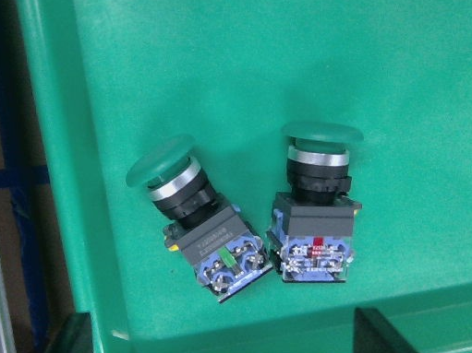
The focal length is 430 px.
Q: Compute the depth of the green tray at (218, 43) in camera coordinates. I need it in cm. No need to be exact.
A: About 22 cm.
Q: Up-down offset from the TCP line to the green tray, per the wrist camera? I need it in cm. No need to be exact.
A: Up: 11 cm.
